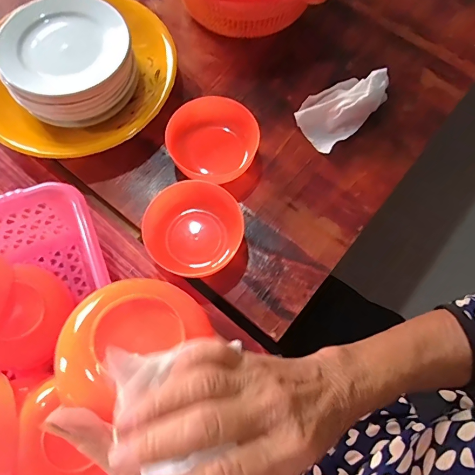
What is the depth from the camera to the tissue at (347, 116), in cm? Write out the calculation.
Edges: (304, 136), (387, 70)
Physical span parallel to the image plane ≈ 12.8 cm
Span in pixels = √((387 - 304)² + (136 - 70)²) = 106 px
Focal length ≈ 390 px
Depth = focal length × physical span / span in pixels = 390 × 12.8 / 106 = 47.1 cm
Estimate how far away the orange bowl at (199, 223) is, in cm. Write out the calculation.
Edges: (141, 228), (244, 228)
Physical span parallel to the image plane ≈ 11.4 cm
Span in pixels = 244 - 141 = 103 px
Depth = focal length × physical span / span in pixels = 390 × 11.4 / 103 = 43.2 cm
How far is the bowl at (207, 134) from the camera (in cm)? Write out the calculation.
Edges: (165, 140), (259, 140)
Physical span parallel to the image plane ≈ 11.0 cm
Span in pixels = 259 - 165 = 94 px
Depth = focal length × physical span / span in pixels = 390 × 11.0 / 94 = 45.6 cm
